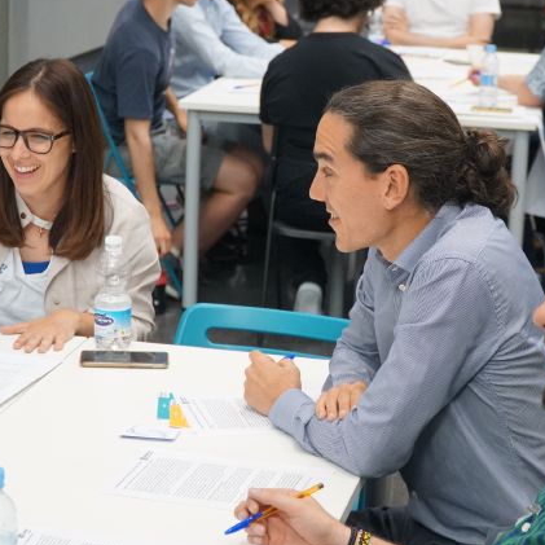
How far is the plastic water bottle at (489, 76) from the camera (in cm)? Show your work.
Edges: (491, 44), (487, 107)
Actual size: about 27.2 cm
Size in pixels = sqrt((491 - 487)^2 + (107 - 44)^2) = 63 px
Focal length: about 1340 px
Depth = focal length * actual size / size in pixels = 1340 * 27.2 / 63 = 578.5 cm
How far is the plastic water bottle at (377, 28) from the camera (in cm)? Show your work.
Edges: (380, 6), (385, 45)
Actual size: about 22.7 cm
Size in pixels = sqrt((385 - 380)^2 + (45 - 6)^2) = 39 px
Depth = focal length * actual size / size in pixels = 1340 * 22.7 / 39 = 779.9 cm
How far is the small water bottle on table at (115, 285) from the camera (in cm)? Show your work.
Edges: (110, 234), (114, 350)
Actual size: about 24.7 cm
Size in pixels = sqrt((114 - 110)^2 + (350 - 234)^2) = 116 px
Depth = focal length * actual size / size in pixels = 1340 * 24.7 / 116 = 285.3 cm
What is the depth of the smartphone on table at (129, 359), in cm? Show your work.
Edges: (80, 358), (168, 360)
Actual size: about 18.7 cm
Size in pixels = sqrt((168 - 80)^2 + (360 - 358)^2) = 88 px
Depth = focal length * actual size / size in pixels = 1340 * 18.7 / 88 = 284.8 cm
